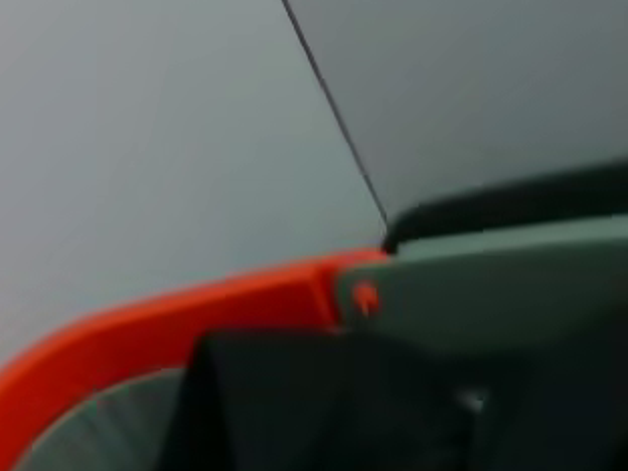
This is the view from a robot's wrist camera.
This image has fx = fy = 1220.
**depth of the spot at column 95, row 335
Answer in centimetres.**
roughly 39.2 cm

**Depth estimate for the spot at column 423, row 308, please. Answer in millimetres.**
roughly 361 mm

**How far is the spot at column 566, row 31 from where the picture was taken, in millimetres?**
roughly 654 mm

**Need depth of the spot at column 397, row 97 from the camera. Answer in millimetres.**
roughly 693 mm

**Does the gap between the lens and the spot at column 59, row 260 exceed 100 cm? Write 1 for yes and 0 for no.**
0

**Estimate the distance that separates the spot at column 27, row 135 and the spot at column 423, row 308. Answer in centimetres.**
roughly 17.9 cm

